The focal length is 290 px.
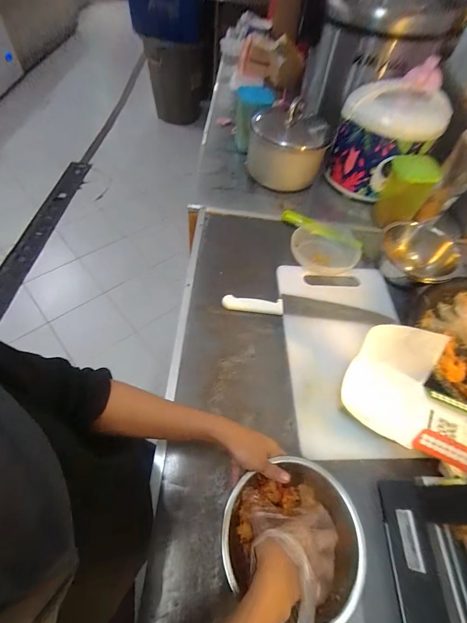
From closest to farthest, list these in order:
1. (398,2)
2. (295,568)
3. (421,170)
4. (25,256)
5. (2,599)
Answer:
(2,599) → (295,568) → (421,170) → (398,2) → (25,256)

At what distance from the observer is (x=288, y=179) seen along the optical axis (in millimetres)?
812

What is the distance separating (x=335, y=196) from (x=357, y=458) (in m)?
0.71

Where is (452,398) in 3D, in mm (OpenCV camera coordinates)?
(354, 141, 465)

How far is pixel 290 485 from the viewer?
410 millimetres

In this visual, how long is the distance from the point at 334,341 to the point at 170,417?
0.35m

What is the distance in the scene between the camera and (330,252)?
0.71 m

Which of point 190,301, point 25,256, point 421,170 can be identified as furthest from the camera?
point 25,256

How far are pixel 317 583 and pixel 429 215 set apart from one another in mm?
807

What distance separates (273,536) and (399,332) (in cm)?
33.7

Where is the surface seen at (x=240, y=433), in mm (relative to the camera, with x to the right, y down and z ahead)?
(9, 151, 354)

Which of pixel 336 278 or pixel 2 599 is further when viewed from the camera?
pixel 336 278

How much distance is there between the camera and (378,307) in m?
0.65

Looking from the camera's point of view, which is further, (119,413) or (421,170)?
(421,170)

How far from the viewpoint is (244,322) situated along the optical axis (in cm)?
58.5

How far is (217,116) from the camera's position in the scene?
3.489ft

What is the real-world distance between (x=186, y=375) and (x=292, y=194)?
60.6cm

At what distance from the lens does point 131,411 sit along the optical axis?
13.49 inches

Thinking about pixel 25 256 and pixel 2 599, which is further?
pixel 25 256

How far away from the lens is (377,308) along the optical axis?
64.8cm

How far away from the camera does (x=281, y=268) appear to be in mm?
668

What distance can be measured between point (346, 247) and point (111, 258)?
1.63m

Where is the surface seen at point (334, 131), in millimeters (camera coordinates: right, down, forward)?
(269, -481, 768)
